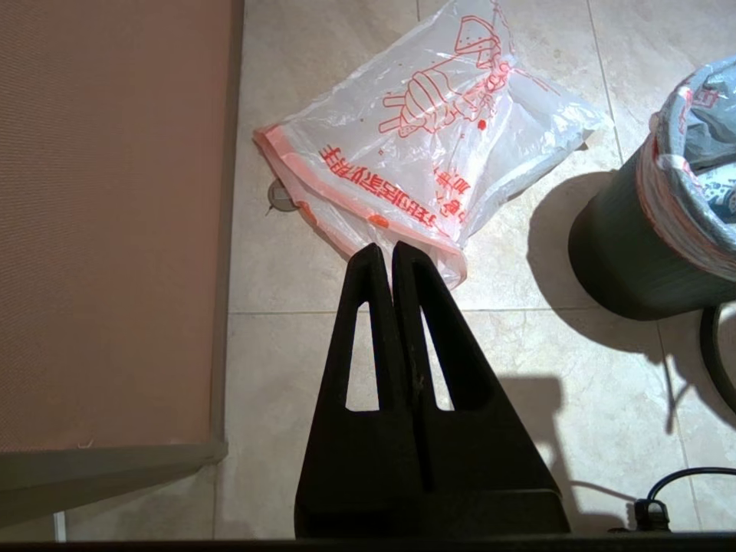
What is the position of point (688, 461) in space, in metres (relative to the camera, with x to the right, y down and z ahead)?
(0.417, 0.243, 0.664)

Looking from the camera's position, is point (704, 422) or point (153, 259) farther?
point (704, 422)

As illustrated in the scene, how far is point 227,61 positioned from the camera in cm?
71.9

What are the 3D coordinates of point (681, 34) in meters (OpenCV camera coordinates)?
(0.550, -0.425, 0.903)

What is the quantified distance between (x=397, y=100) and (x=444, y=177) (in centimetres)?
13.8

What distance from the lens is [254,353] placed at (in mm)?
651

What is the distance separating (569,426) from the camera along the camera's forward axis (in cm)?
66.6

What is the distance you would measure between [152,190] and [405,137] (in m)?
0.423

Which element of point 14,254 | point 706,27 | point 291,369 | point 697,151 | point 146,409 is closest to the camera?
point 14,254

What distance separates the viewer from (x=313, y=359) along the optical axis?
0.659 metres

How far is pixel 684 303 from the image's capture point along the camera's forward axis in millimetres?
604

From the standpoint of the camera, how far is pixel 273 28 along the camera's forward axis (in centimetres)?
85.0

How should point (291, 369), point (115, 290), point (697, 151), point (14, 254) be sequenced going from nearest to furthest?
point (14, 254) → point (115, 290) → point (697, 151) → point (291, 369)

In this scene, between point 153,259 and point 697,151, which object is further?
point 697,151

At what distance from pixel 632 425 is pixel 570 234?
27.7 centimetres

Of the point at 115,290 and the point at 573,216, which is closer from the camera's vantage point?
the point at 115,290

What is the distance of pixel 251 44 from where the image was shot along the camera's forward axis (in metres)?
0.833

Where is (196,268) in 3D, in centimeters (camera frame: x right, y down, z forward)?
(-18.7, -0.8, 53.6)

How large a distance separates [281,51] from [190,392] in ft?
1.965

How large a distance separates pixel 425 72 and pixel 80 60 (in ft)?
1.810

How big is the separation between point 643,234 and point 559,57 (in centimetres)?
45.9

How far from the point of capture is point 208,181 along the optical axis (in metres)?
0.599

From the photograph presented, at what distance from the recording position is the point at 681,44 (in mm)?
892
